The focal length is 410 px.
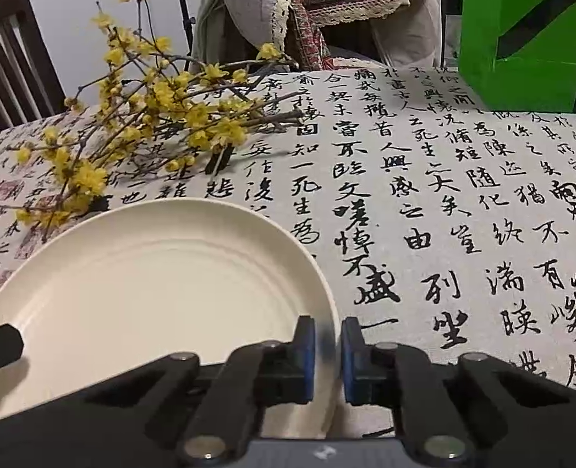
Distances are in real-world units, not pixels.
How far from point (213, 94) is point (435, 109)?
0.192m

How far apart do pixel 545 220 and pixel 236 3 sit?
742 millimetres

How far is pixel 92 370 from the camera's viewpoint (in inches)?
6.53

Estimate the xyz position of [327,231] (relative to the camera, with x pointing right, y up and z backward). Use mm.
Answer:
(22, 2, -236)

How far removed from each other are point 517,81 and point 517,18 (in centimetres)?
5.9

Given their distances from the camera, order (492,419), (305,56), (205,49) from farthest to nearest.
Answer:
(205,49)
(305,56)
(492,419)

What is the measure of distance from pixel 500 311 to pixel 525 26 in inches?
9.84

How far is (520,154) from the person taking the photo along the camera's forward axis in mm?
271

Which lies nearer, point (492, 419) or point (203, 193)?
point (492, 419)

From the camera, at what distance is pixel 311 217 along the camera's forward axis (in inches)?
9.73

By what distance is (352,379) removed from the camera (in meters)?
0.094

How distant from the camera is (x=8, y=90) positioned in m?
0.751

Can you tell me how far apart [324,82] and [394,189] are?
0.194 metres

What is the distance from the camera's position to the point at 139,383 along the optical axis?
3.14 inches

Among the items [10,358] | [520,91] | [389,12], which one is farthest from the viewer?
[389,12]

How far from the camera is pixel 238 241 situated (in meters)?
0.200

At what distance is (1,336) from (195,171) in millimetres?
190

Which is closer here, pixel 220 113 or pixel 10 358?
pixel 10 358

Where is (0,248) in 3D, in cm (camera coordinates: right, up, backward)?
(-23.5, -1.2, -27.2)

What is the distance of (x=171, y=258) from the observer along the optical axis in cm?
20.7

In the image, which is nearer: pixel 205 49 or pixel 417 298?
pixel 417 298

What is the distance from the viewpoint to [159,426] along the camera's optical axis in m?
0.066

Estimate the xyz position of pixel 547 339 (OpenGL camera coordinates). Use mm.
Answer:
(121, -51, -161)
